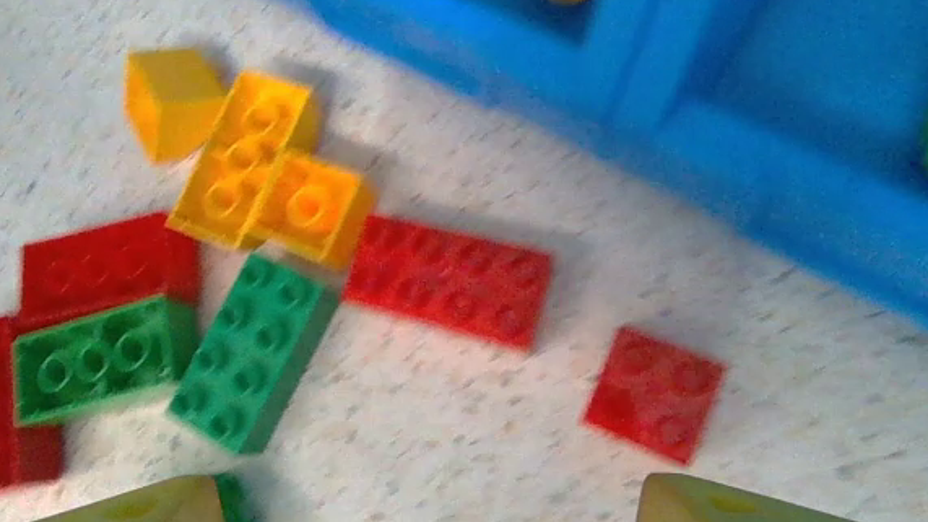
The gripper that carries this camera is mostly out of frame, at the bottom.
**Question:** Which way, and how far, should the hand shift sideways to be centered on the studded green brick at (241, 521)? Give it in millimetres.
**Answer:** The left/right gap between the gripper fingers and the studded green brick at (241, 521) measures 62 millimetres to the left.

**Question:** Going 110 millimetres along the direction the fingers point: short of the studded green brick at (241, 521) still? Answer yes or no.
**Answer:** no

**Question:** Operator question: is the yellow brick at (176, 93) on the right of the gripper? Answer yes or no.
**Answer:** no

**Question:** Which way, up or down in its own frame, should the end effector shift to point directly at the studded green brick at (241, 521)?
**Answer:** In the end effector's frame, pointing straight at the studded green brick at (241, 521) requires the gripper to move down.

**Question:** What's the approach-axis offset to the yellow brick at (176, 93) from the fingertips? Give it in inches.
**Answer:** For the fingertips to be even with the yellow brick at (176, 93), the arm must advance 6.9 inches.

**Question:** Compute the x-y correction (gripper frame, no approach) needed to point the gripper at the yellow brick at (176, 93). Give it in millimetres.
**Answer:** To center the yellow brick at (176, 93) on the tool axis, the gripper moves 94 millimetres to the left and 27 millimetres up.

